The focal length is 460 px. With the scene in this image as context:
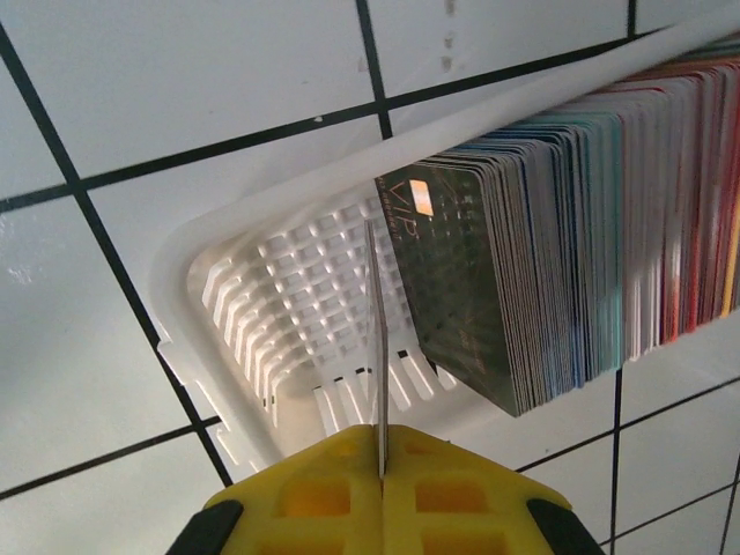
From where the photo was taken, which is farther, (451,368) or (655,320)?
(451,368)

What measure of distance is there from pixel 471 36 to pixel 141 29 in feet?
0.336

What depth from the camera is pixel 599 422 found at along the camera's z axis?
24.9 cm

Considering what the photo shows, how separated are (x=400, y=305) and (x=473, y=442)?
0.306 feet

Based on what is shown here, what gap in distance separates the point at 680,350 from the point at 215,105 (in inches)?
10.09

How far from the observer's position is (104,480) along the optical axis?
180mm

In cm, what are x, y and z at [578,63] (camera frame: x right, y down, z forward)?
(7.7, -8.1, 16.6)

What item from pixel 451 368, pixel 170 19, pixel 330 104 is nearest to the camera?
pixel 170 19

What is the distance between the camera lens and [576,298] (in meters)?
0.134

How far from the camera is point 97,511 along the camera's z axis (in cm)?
18.5

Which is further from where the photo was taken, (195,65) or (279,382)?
(279,382)

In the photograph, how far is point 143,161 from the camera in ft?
0.462

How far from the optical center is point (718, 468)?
0.987 ft

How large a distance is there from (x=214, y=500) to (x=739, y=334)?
11.67 inches

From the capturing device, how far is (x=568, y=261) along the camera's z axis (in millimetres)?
128

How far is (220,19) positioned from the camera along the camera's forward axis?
132mm

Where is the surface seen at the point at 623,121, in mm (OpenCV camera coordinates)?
(65, -41, 116)

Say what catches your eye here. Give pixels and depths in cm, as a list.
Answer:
- tray [266,278]: 16.4 cm
